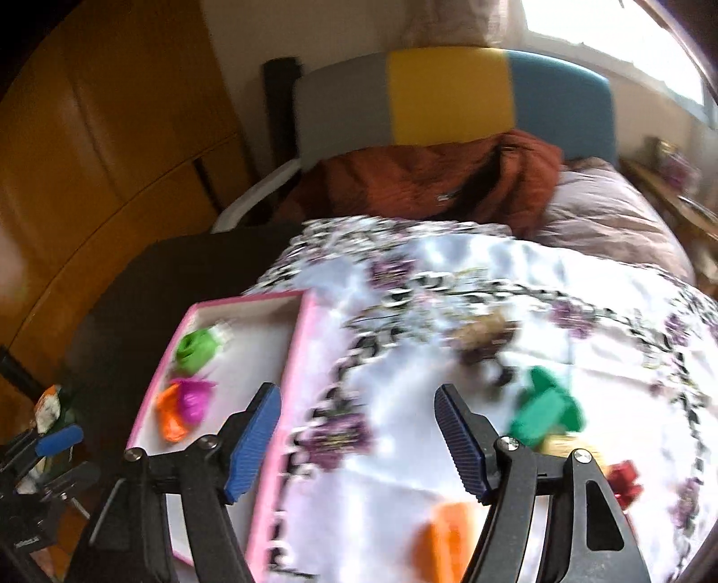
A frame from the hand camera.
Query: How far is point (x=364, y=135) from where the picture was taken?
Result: 77.5 centimeters
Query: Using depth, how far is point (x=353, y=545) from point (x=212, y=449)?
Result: 16.0 centimeters
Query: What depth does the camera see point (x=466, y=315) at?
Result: 27.7 centimeters
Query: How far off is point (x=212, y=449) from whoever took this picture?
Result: 6.8 centimeters
